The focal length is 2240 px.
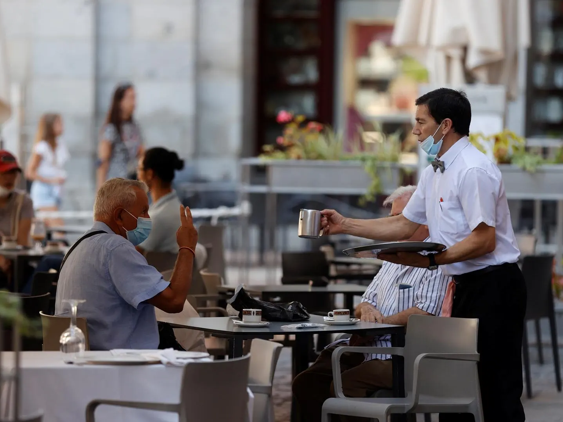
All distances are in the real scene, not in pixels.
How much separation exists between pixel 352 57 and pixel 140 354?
2367cm

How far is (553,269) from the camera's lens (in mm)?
18203

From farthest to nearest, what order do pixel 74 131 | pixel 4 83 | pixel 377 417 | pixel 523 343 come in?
pixel 74 131, pixel 4 83, pixel 523 343, pixel 377 417

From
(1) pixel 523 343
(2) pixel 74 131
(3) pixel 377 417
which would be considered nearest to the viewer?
(3) pixel 377 417

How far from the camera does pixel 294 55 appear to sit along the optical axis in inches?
1204

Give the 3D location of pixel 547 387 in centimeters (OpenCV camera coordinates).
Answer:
(176, 117, 1479)

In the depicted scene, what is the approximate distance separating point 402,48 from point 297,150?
244 centimetres

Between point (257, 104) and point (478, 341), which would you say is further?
point (257, 104)

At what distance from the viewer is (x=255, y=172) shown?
96.5 ft

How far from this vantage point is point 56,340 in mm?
8945

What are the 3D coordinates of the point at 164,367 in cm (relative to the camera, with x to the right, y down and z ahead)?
(-40, 53, 756)

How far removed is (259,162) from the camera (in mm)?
20500

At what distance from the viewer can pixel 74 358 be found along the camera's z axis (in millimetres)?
7774

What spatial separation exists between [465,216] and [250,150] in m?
20.0

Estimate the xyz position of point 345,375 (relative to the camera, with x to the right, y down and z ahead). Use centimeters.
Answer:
(29, 75, 1026)

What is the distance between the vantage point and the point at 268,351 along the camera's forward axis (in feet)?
27.9

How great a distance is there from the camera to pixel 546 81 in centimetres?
2947

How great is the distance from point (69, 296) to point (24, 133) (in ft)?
51.3

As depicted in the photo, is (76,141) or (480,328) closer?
(480,328)

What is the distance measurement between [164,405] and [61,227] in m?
12.9

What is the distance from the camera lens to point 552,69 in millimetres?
29468

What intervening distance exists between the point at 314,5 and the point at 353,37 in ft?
3.35

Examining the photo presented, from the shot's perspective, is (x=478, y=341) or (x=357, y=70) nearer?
(x=478, y=341)
